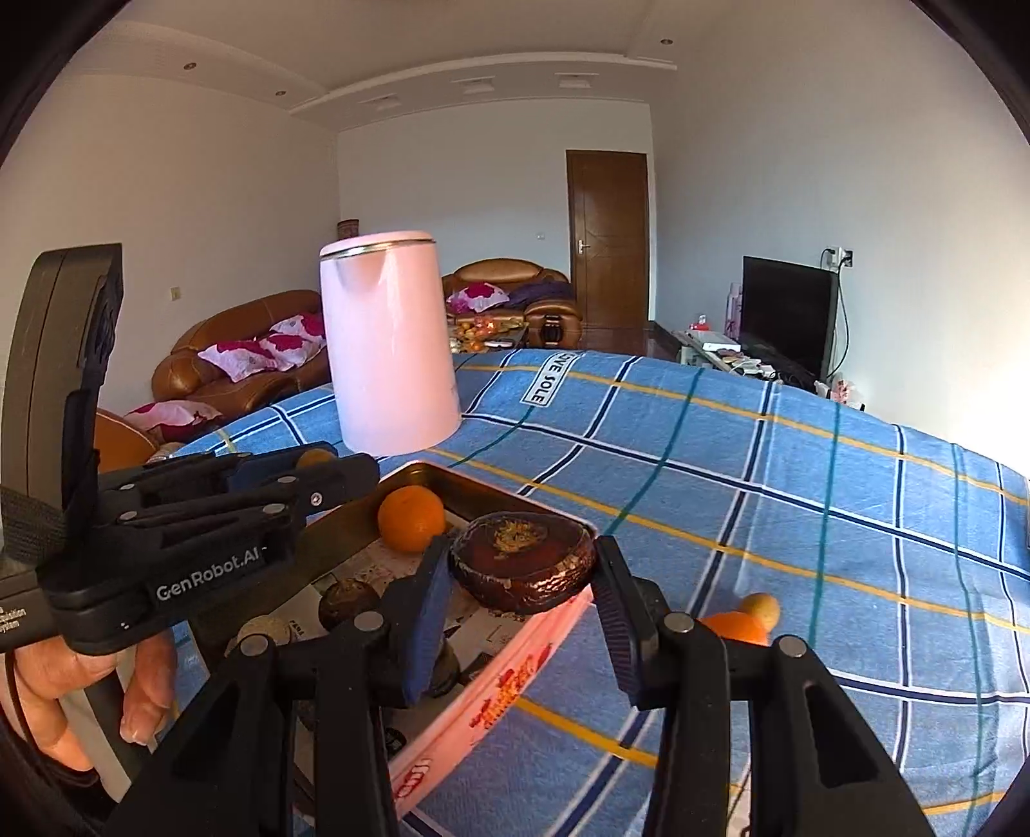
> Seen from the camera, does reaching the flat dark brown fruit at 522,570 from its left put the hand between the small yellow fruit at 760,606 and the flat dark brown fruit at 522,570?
no
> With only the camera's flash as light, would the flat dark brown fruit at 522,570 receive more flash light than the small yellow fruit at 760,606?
yes
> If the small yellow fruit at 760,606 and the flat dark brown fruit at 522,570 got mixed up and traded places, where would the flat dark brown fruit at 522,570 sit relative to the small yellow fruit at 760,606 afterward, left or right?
right
